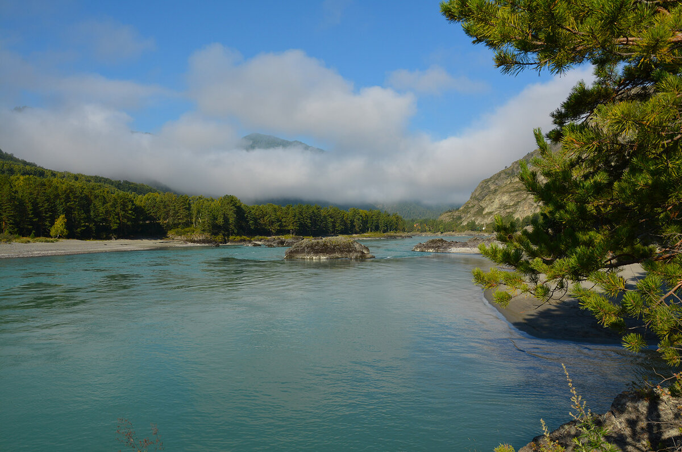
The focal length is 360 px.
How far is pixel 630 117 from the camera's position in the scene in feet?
17.4

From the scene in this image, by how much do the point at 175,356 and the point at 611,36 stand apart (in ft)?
55.2

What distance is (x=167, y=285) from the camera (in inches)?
1340

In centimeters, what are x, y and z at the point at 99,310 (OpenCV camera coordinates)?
(-1546, 544, 2316)

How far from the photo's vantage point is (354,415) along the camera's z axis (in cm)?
1012

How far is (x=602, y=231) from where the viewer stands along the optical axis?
22.8ft

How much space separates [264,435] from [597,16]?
1113 centimetres

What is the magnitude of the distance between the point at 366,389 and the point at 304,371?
8.85 feet

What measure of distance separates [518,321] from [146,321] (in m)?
20.9

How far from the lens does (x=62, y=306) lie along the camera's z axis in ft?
79.4

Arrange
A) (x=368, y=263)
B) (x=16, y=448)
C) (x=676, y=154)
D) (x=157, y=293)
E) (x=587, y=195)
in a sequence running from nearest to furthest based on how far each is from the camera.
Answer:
(x=676, y=154)
(x=587, y=195)
(x=16, y=448)
(x=157, y=293)
(x=368, y=263)

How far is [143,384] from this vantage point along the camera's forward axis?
12.4 m

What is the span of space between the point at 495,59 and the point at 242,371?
495 inches

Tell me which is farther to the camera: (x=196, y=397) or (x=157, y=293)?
(x=157, y=293)

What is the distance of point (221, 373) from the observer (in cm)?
1315

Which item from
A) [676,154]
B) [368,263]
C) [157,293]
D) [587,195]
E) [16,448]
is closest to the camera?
[676,154]

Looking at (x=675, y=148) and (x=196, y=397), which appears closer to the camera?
(x=675, y=148)

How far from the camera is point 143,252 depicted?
3145 inches

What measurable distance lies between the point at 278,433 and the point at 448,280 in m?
30.5

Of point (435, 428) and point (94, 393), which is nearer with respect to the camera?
point (435, 428)

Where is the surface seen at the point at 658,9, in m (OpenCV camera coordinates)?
(5.28, -3.60, 6.00)

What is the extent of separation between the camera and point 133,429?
31.8 ft

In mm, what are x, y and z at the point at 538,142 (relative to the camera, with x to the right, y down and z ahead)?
(4321, -1821, 7906)
